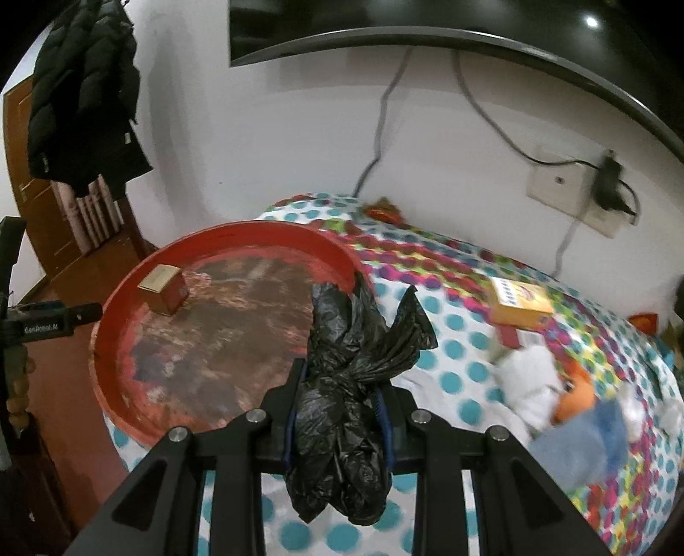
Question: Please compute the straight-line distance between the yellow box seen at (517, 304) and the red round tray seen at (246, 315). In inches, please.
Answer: Roughly 12.2 inches in a straight line.

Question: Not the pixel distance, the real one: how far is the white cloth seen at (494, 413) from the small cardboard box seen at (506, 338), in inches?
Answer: It's about 3.3 inches.

